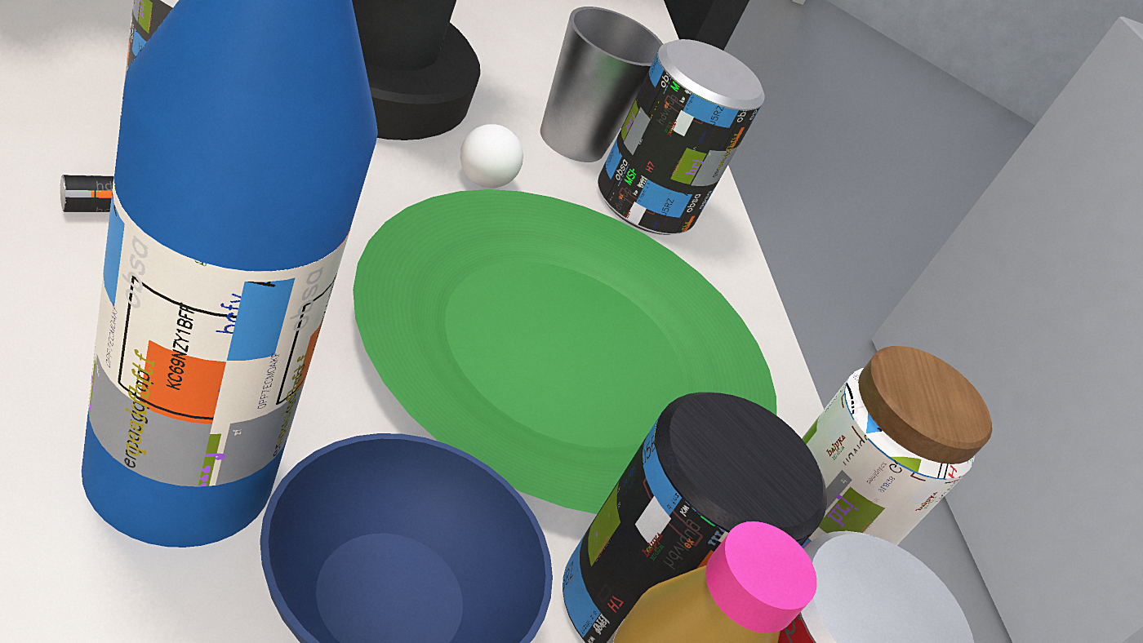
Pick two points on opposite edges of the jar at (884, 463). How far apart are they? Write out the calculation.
Physical size ≈ 6.7 cm
Edges: (826, 407), (932, 509)
Apparent size = √((932 - 826)² + (509 - 407)²) = 147 px
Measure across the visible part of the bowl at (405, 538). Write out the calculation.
Physical size ≈ 11.4 cm
Edges: (260, 538), (544, 538)
Apparent size = 544 - 260 = 284 px
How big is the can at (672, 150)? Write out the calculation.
Physical size ≈ 12.6 cm
Edges: (635, 226), (723, 50)
Apparent size = √((723 - 635)² + (226 - 50)²) = 197 px
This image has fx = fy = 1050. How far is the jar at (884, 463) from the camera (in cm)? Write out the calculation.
Distance from the camera = focal length · physical size / apparent size = 1050 · 6.7 / 147 = 47.9 cm
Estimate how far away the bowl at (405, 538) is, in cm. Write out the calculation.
Distance from the camera = focal length · physical size / apparent size = 1050 · 11.4 / 284 = 42.1 cm
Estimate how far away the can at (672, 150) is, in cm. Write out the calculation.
Distance from the camera = focal length · physical size / apparent size = 1050 · 12.6 / 197 = 67.2 cm
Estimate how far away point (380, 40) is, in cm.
65.1
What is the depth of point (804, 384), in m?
0.646
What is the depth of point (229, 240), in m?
0.315
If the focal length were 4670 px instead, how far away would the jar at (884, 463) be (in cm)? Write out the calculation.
Distance from the camera = focal length · physical size / apparent size = 4670 · 6.7 / 147 = 212.9 cm
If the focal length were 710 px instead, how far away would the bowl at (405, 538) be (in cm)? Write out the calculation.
Distance from the camera = focal length · physical size / apparent size = 710 · 11.4 / 284 = 28.5 cm
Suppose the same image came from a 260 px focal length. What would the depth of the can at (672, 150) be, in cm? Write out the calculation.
Distance from the camera = focal length · physical size / apparent size = 260 · 12.6 / 197 = 16.6 cm
